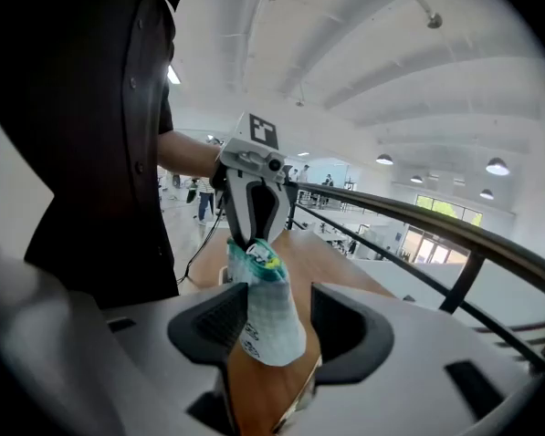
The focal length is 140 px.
- nearer of the spot at x=318, y=191 and the spot at x=374, y=140: the spot at x=318, y=191
- the spot at x=355, y=97 distance from the spot at x=318, y=191: 3.91 m
- the spot at x=355, y=97 distance from lens: 2.58 m
- camera range to the spot at x=194, y=109: 3.34 m
- farther of the spot at x=283, y=241 and the spot at x=366, y=281: the spot at x=283, y=241
- the spot at x=342, y=165 distance from viewpoint: 5.06 m
